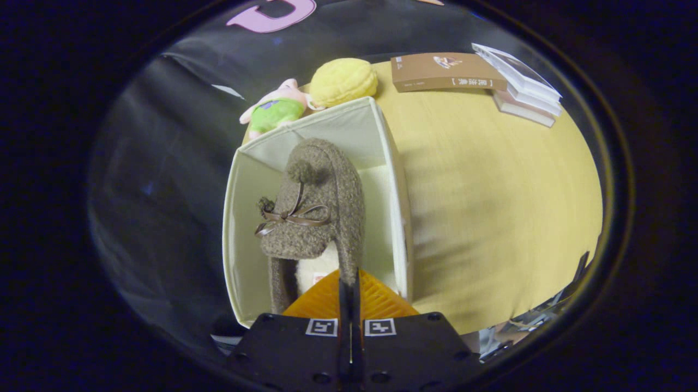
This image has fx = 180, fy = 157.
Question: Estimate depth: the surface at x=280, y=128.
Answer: Approx. 17 centimeters

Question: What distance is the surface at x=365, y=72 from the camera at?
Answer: Approx. 27 centimeters

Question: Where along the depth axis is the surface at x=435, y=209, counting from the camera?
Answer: Approx. 25 centimeters

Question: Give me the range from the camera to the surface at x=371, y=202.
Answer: Approx. 28 centimeters

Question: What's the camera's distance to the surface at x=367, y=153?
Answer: Approx. 24 centimeters

